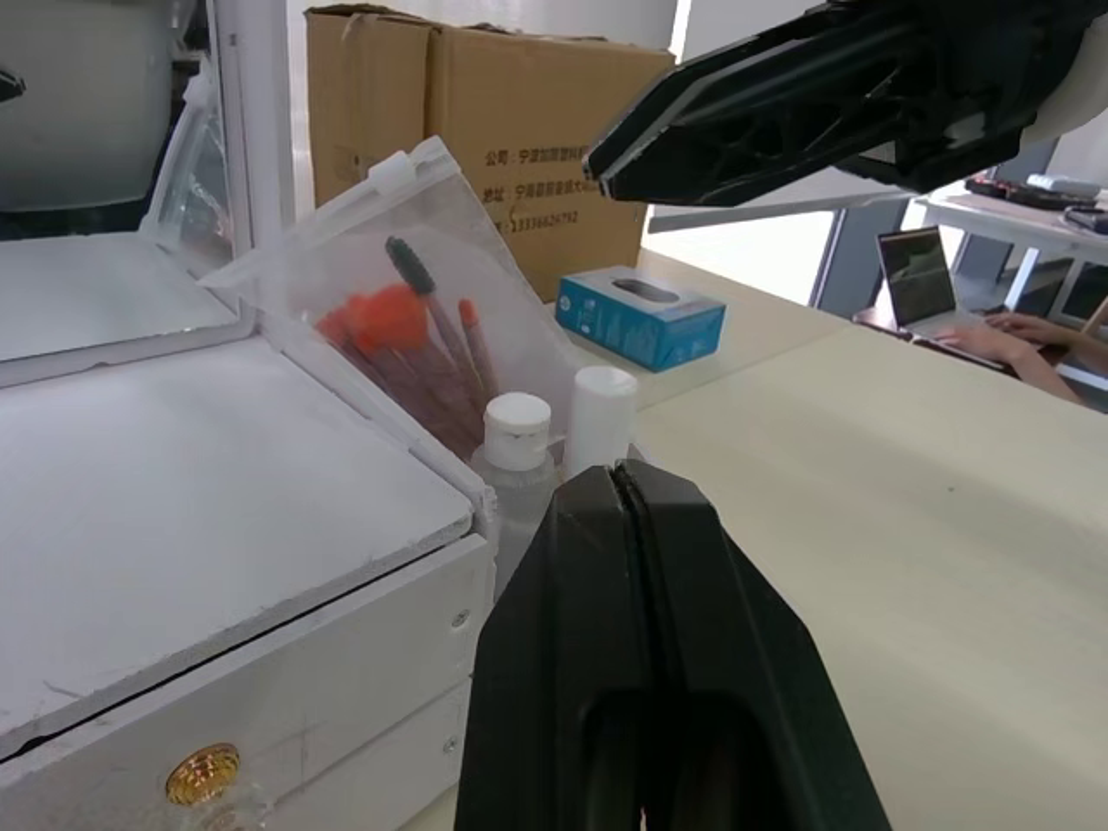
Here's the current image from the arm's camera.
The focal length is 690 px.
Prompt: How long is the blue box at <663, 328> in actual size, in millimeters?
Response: From one end to the other, the blue box at <663, 328> is roughly 144 mm.

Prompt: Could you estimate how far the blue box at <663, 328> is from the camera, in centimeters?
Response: The distance between the lens and the blue box at <663, 328> is 52.8 cm.

